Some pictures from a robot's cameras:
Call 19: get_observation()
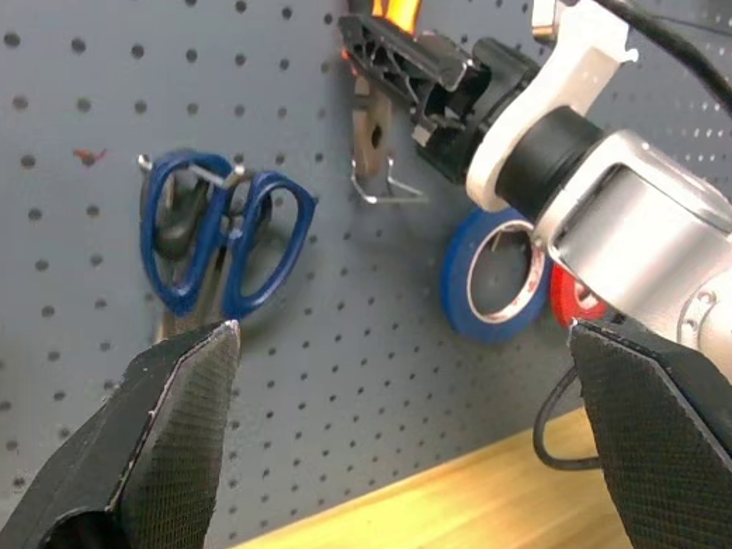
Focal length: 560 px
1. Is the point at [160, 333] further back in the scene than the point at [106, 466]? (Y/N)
Y
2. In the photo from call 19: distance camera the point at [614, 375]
90 mm
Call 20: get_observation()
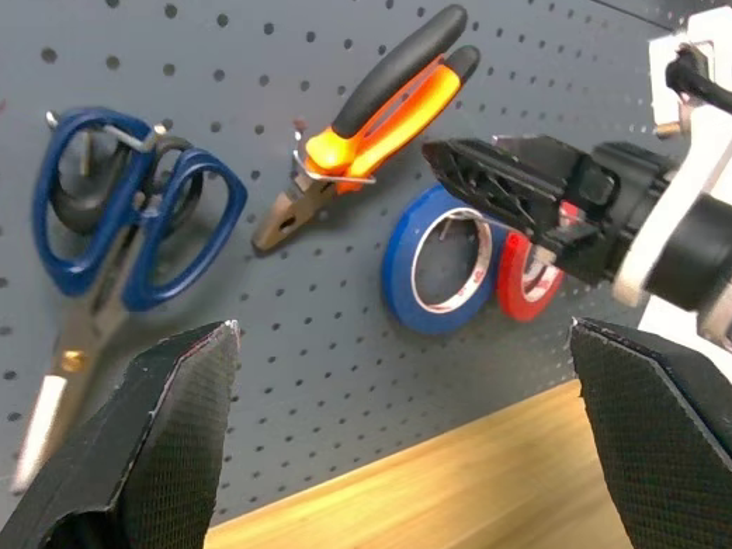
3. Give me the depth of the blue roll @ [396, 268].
383 mm
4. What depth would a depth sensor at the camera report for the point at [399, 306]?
403 mm
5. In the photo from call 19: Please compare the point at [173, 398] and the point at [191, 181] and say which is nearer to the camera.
the point at [173, 398]
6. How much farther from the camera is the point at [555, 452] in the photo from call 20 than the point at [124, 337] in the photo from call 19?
226 mm
